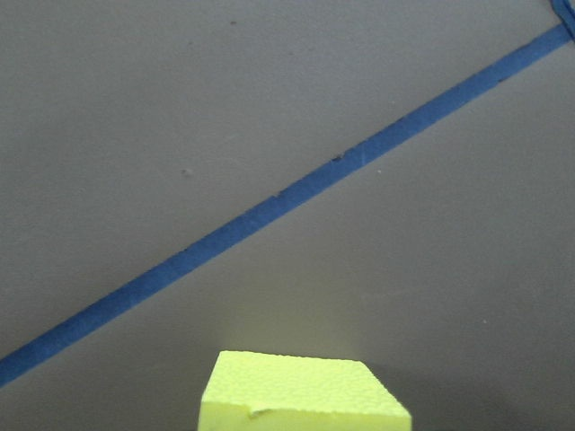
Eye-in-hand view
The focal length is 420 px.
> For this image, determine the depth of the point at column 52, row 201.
roughly 18 cm
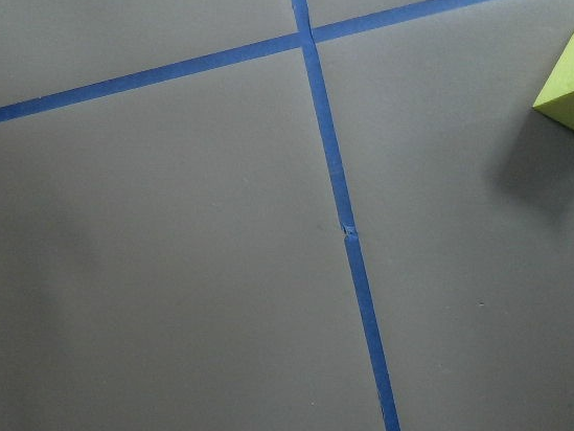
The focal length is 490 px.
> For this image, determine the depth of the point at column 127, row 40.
roughly 33 cm
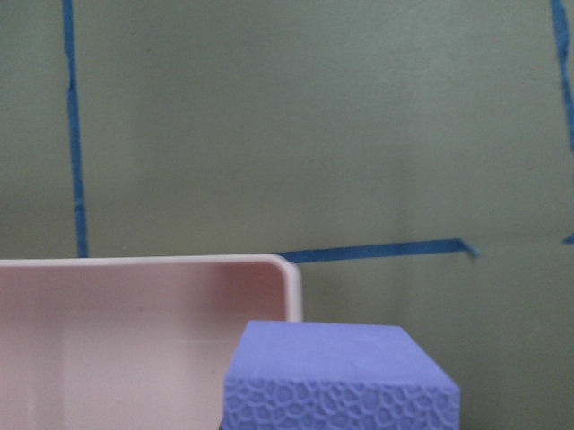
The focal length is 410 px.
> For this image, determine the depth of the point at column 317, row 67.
roughly 33 cm
